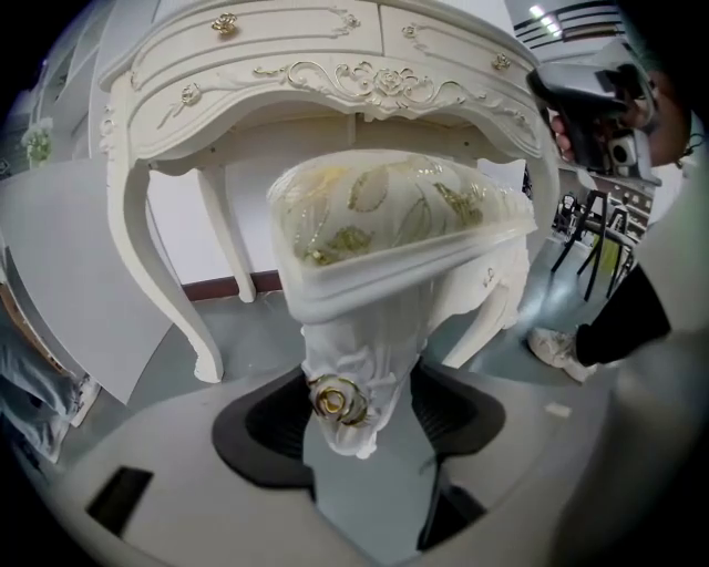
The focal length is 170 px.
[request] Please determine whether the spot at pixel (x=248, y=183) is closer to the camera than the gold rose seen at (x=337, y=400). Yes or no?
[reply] no
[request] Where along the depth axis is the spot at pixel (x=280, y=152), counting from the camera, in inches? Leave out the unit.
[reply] 16.9
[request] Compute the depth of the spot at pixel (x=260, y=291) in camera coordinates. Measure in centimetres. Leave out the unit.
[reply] 71.2
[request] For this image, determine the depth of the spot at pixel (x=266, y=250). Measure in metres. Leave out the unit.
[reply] 0.636
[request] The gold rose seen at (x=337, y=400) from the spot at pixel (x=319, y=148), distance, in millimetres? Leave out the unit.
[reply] 623
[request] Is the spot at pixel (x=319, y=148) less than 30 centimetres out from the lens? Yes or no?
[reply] no
